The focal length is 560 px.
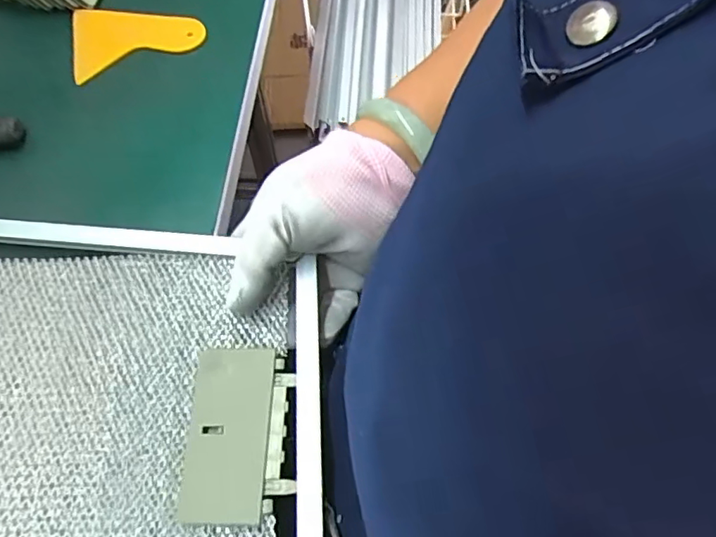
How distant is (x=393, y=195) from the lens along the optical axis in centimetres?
30.1

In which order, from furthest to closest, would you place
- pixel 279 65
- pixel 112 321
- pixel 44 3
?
pixel 279 65 → pixel 44 3 → pixel 112 321

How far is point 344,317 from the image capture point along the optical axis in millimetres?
325

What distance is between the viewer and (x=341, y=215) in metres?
0.296

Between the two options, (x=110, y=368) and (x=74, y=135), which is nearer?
(x=110, y=368)

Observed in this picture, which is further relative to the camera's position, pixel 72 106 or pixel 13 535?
pixel 72 106

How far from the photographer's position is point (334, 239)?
0.994 ft

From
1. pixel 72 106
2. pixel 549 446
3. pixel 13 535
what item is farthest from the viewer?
pixel 72 106

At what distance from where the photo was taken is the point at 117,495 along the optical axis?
0.276 meters

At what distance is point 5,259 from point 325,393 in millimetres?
204

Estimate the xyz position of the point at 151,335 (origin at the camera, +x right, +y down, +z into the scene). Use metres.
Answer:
(-0.115, 0.037, 0.313)

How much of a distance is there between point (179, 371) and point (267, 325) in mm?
52

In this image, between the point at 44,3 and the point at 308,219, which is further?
the point at 44,3

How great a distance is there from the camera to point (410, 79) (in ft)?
1.050

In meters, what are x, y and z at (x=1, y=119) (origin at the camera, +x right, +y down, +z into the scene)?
(-0.243, -0.101, 0.381)

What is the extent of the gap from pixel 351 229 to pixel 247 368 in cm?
9.2

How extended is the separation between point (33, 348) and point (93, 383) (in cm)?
4.3

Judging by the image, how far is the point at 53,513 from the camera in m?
0.273

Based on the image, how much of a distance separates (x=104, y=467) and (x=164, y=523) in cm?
4.4

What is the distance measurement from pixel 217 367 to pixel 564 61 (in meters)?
0.218

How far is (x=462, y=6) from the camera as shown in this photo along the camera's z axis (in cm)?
74.3

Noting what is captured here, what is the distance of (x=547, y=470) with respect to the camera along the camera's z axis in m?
0.134

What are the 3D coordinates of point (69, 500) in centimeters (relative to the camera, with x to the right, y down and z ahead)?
(-14.2, 11.4, 27.6)
